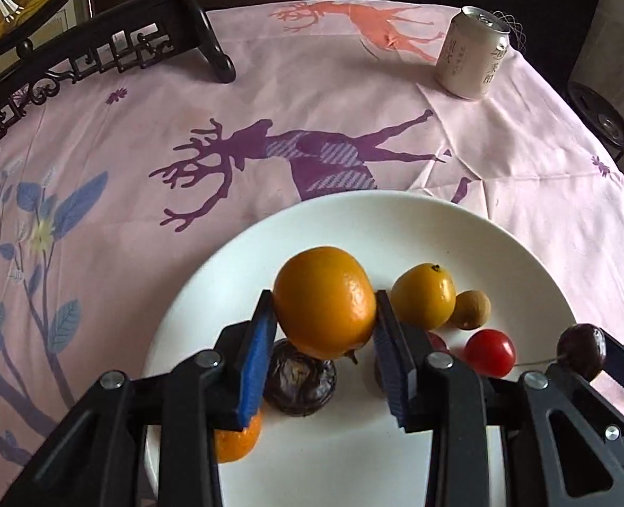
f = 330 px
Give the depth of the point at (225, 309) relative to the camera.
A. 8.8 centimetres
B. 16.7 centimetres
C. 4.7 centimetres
B. 16.7 centimetres
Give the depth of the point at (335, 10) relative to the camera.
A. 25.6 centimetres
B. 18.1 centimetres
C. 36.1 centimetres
C. 36.1 centimetres
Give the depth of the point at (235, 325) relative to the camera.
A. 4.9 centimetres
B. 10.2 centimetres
B. 10.2 centimetres
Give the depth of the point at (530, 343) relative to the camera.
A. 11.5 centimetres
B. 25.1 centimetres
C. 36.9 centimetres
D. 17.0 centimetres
D. 17.0 centimetres
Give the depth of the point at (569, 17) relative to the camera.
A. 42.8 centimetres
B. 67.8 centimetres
B. 67.8 centimetres
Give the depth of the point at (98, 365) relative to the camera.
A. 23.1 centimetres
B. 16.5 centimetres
B. 16.5 centimetres
